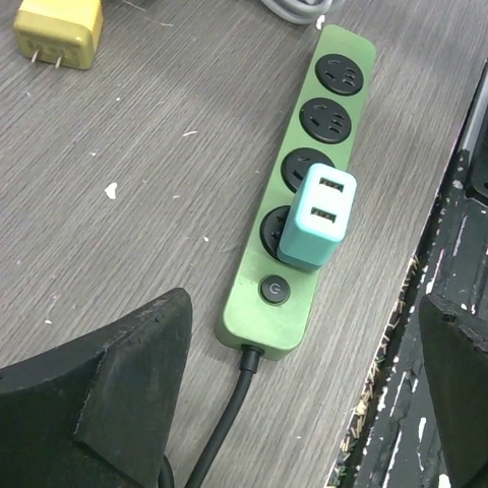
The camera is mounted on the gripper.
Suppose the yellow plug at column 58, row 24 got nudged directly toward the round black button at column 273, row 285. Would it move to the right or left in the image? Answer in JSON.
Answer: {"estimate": "right"}
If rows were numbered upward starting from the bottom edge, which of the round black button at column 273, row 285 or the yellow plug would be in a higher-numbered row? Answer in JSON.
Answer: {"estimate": "the yellow plug"}
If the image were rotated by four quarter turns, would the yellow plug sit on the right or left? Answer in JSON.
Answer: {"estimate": "left"}
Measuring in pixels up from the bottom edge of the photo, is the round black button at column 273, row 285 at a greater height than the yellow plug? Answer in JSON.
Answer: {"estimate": "no"}
